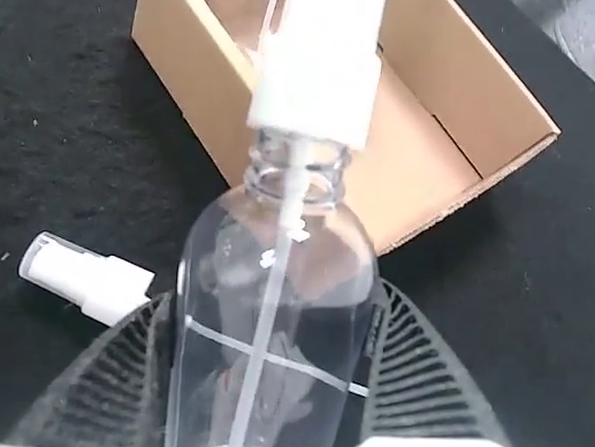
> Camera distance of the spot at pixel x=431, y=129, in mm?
Roughly 299 mm.
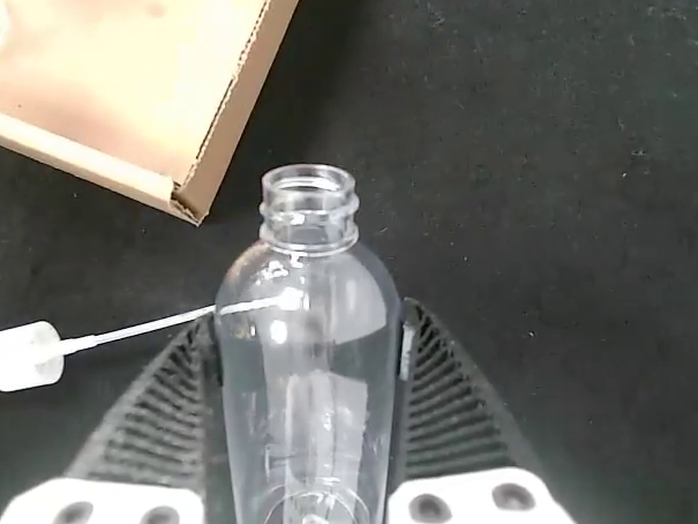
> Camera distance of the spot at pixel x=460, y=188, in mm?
Roughly 212 mm.
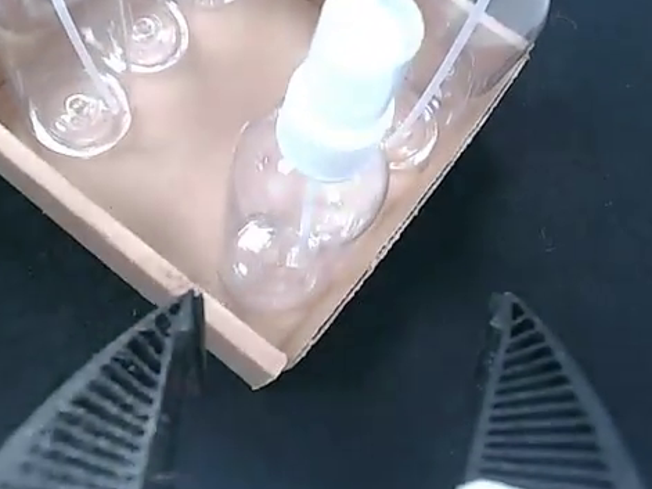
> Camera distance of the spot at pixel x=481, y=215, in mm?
Roughly 254 mm.
